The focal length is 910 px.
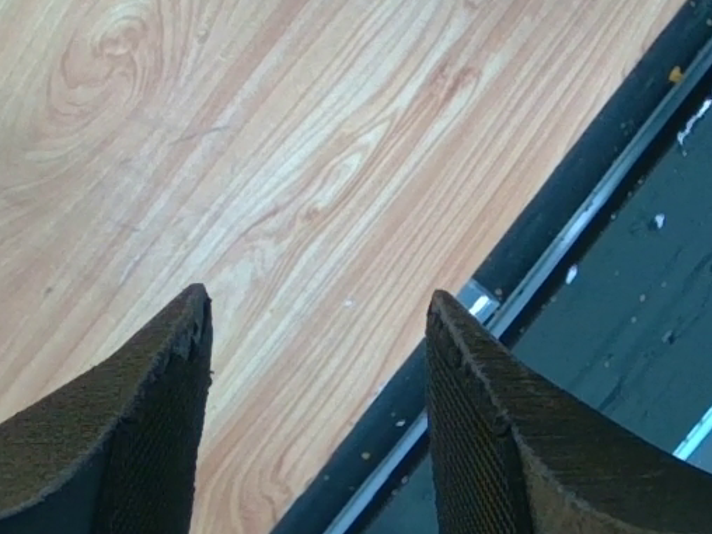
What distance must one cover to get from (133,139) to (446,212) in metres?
0.12

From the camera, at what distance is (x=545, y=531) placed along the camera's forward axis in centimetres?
6.8

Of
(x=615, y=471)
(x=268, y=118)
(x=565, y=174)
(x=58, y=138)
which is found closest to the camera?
(x=615, y=471)

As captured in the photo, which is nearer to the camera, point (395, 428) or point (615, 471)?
point (615, 471)

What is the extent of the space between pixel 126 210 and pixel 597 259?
0.20m

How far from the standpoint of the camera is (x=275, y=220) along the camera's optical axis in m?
0.32

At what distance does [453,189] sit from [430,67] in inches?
1.95

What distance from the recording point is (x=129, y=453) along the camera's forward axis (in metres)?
0.09

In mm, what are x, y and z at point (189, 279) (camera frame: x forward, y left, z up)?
(322, 59, -4)

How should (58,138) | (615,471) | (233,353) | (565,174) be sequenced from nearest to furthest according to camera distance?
(615,471) < (58,138) < (233,353) < (565,174)

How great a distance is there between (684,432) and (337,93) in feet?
0.81

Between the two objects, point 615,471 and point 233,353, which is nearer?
point 615,471

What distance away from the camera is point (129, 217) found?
0.997 feet

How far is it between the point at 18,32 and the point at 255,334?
0.14 meters

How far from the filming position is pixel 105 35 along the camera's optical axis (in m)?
0.28

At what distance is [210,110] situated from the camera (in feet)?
0.98

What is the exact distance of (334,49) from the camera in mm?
304

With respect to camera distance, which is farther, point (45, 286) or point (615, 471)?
point (45, 286)

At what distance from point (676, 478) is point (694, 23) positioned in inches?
12.55

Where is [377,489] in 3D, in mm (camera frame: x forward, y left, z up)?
(400, -9, -95)

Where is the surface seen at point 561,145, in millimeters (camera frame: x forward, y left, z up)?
(353, -79, 48)

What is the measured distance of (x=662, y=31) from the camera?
1.143ft

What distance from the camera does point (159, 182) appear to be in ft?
0.99
